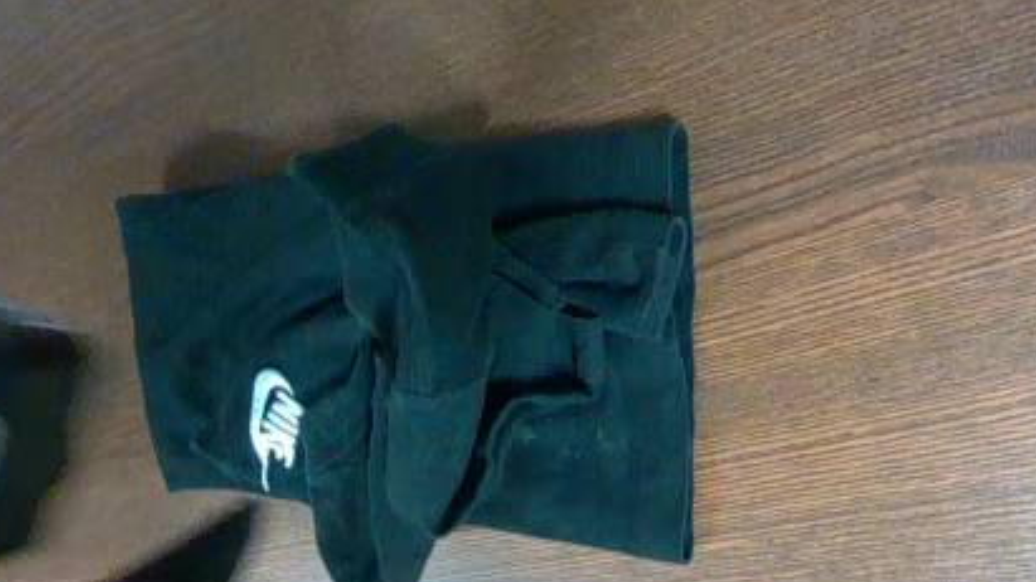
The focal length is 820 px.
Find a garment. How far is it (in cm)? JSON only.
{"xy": [414, 303], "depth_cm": 25.8}
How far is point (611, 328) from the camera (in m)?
0.308
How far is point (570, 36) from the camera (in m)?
0.305
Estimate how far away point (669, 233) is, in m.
0.292
